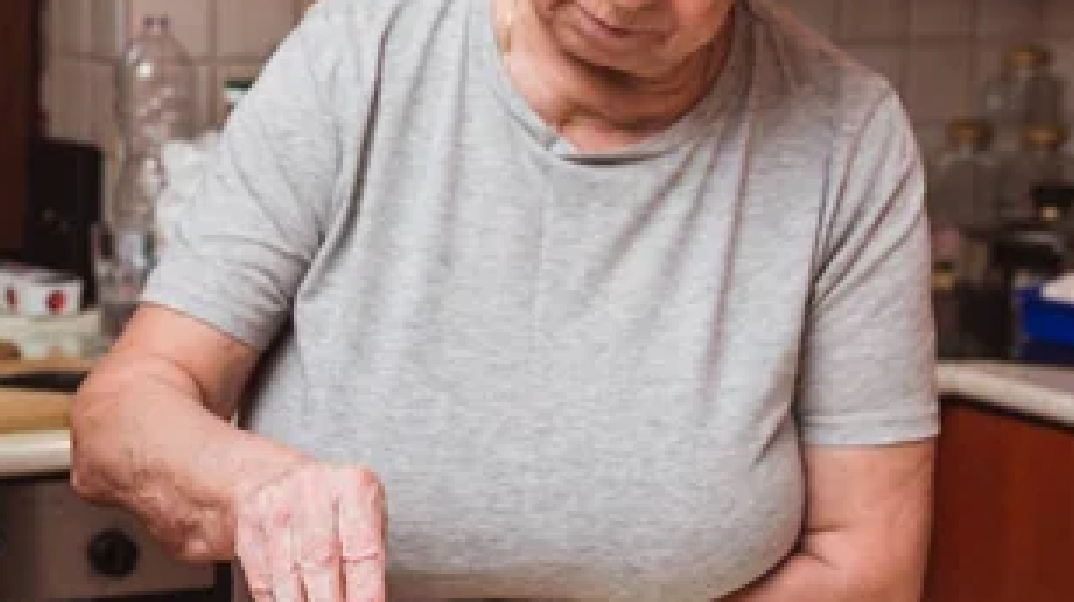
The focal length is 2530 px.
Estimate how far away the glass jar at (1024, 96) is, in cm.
314.3
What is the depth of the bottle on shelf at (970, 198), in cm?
308.8
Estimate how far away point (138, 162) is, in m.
2.75
